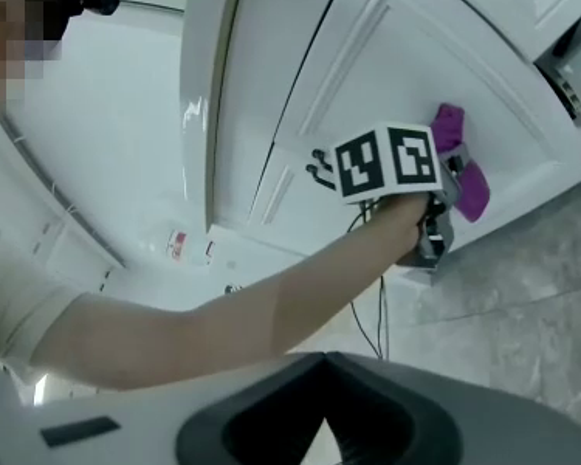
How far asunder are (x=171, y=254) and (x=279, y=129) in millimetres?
1508

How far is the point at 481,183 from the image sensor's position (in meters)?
0.27

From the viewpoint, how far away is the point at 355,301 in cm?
122.5

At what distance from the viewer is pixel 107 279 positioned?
145.08 inches

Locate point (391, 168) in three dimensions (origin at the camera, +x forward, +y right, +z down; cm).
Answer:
(17.8, 8.2, -5.4)

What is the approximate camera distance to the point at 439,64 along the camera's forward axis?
20.2cm

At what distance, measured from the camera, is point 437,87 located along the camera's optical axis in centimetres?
22.6

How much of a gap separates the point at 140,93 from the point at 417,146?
1.16 meters

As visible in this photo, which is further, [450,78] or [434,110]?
[434,110]

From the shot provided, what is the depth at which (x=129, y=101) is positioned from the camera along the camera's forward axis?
910mm

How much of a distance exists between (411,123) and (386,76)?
7.6 centimetres

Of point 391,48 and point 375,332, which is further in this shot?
point 375,332

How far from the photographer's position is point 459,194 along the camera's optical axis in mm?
211

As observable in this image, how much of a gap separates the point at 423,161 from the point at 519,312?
1.775 ft

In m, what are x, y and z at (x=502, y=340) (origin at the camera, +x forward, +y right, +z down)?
(0.410, 0.521, 0.271)

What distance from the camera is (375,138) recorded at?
182 mm

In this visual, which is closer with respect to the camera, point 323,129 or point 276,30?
point 276,30

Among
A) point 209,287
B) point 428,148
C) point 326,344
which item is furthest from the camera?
point 209,287

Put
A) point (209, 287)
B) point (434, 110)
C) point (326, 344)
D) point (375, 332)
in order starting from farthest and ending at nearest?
1. point (209, 287)
2. point (326, 344)
3. point (375, 332)
4. point (434, 110)

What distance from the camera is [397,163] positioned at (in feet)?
0.59

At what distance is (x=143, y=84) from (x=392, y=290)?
138.2 centimetres

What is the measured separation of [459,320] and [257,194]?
667mm

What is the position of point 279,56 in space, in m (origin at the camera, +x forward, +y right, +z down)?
(0.243, -0.018, -0.208)
